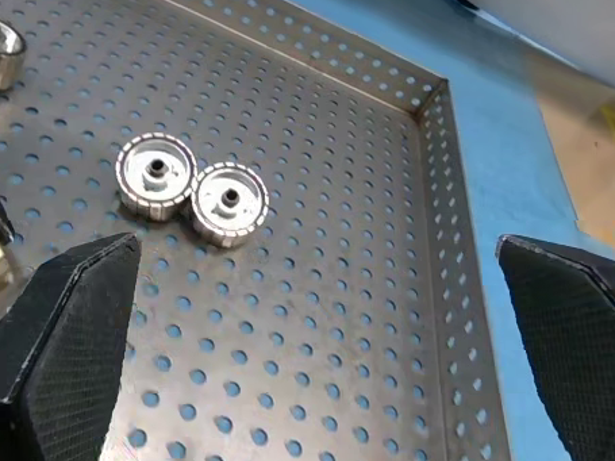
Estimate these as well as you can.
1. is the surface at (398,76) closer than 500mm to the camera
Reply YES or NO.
YES
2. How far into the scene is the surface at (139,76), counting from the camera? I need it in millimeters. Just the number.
302
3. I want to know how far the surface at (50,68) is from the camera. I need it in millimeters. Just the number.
275
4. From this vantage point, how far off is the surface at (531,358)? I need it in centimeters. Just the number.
9.5
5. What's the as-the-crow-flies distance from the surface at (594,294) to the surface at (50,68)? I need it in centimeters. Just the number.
28.3
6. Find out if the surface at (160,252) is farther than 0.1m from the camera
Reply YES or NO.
YES
